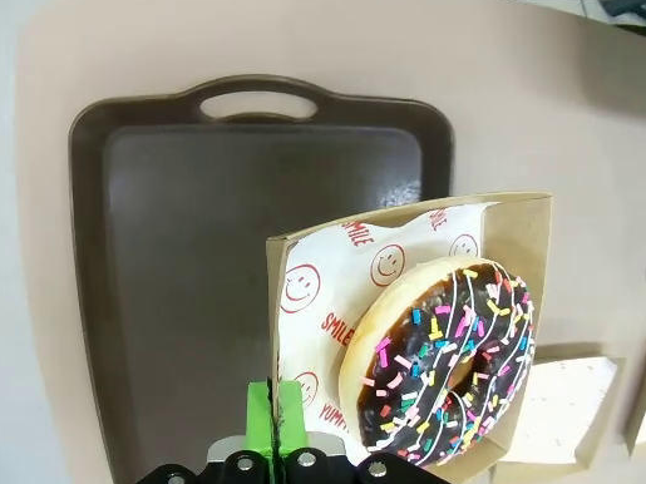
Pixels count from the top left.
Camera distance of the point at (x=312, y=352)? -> I'd estimate 153 mm.
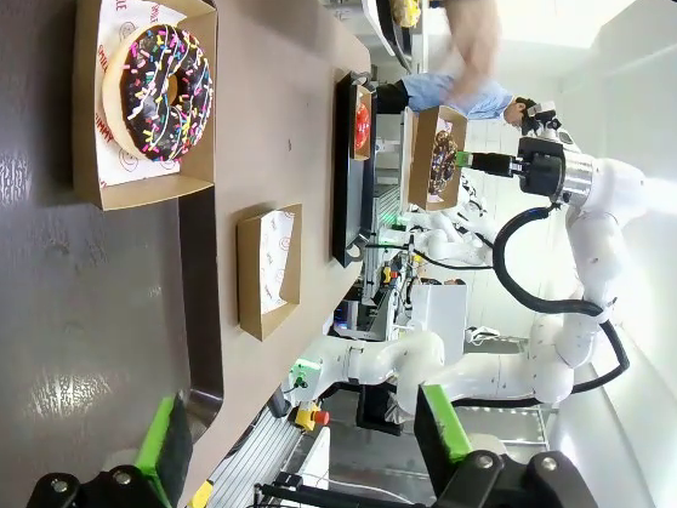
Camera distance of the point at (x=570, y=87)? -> I'd estimate 4232 mm.
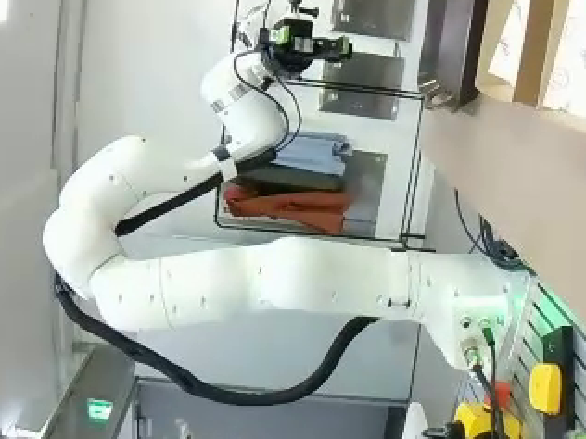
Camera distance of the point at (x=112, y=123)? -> I'd estimate 4653 mm.
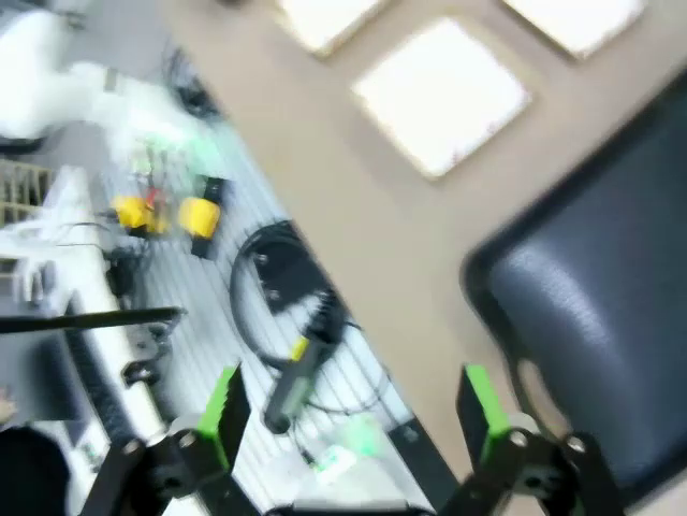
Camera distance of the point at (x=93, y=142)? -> I'd estimate 1775 mm.
